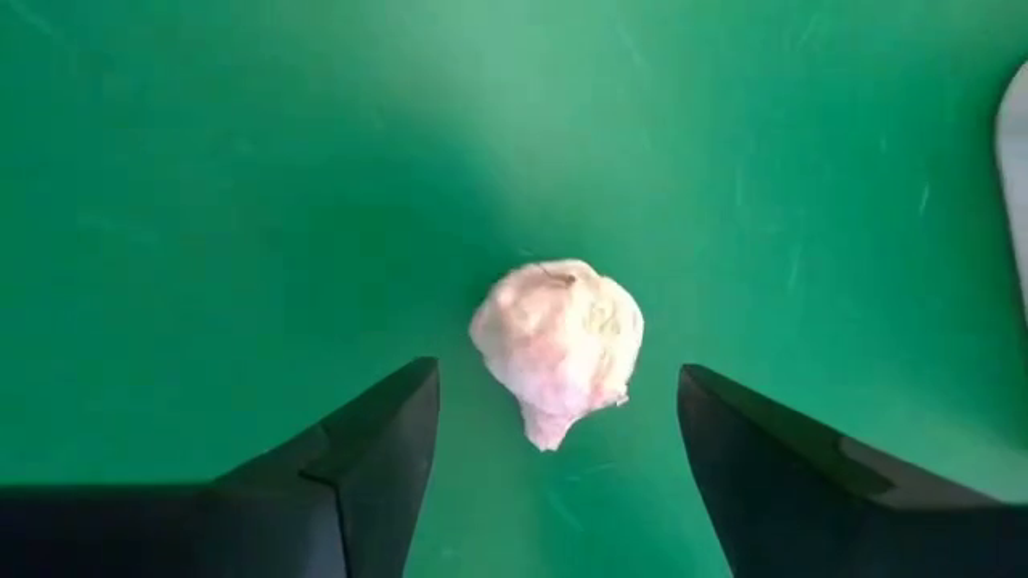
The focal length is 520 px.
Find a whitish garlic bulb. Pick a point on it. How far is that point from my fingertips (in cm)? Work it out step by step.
Where the fingertips would meet: pixel (565, 380), depth ≈ 10.9 cm
Whitish garlic bulb: pixel (558, 318), depth ≈ 12.2 cm
Forward = object depth - fingertip depth = 12.2 - 10.9 = 1.3 cm
Right of the fingertips ≈ 0.0 cm
Down from the fingertips ≈ -1.2 cm
Straight-line distance = sqrt(forward^2 + right^2 + down^2) = sqrt(1.3^2 + 0.0^2 + (-1.2)^2) = 1.8 cm
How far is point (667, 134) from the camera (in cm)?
15.4
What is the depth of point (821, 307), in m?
0.174
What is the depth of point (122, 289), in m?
0.142
